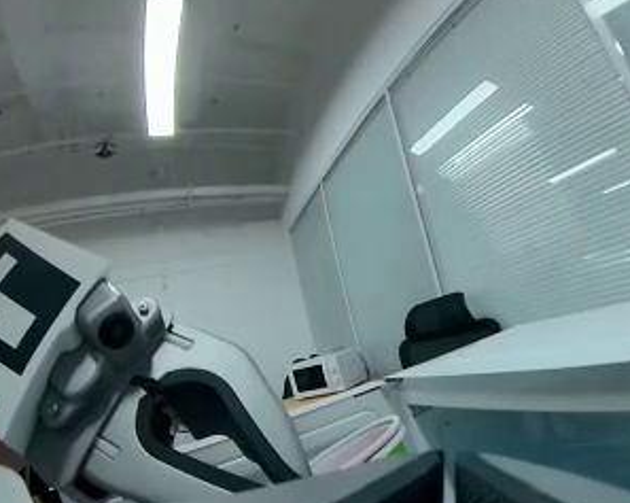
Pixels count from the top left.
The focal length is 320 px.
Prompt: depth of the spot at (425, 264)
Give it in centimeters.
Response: approx. 155.2cm

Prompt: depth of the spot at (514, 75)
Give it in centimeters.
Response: approx. 98.3cm

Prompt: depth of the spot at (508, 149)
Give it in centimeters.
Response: approx. 103.4cm

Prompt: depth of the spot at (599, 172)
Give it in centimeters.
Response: approx. 69.9cm

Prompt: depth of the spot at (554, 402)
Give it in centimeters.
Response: approx. 14.9cm

